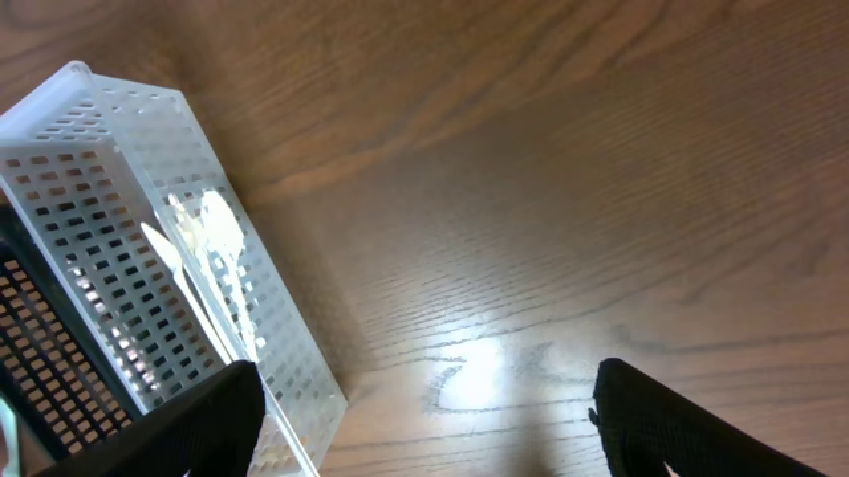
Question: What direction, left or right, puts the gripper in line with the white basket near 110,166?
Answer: Left

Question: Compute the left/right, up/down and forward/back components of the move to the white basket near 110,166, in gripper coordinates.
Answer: Left by 28.1 cm, down by 3.1 cm, forward by 30.2 cm

